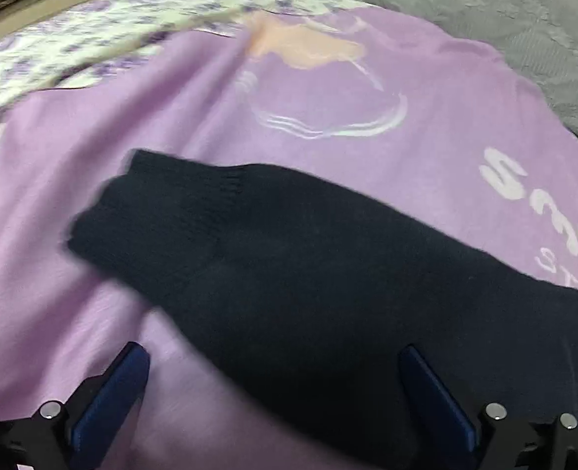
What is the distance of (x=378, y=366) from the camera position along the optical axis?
99mm

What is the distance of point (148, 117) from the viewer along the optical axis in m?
0.158

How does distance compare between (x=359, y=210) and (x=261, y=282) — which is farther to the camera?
(x=359, y=210)

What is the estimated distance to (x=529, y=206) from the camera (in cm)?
18.0

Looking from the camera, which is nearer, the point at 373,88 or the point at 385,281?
the point at 385,281

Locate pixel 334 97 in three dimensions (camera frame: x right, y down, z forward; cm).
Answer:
(3.4, -10.2, 20.7)

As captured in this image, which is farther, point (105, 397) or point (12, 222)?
point (12, 222)

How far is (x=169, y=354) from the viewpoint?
0.303ft

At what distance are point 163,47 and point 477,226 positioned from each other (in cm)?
28.0

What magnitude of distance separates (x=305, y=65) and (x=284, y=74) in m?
0.034

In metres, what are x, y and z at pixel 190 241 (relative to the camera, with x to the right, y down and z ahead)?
(-0.039, 0.002, 0.116)

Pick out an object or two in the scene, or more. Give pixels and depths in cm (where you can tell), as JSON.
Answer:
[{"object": "dark navy sock", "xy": [289, 283], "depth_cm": 11.1}, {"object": "purple sheet", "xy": [3, 244]}]

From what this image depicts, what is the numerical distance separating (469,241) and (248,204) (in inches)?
4.67

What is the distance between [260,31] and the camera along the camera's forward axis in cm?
25.8

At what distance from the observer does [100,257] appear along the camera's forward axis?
4.12 inches

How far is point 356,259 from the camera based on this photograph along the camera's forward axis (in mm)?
120

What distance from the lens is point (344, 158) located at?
16.7cm

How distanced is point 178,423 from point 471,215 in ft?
0.595
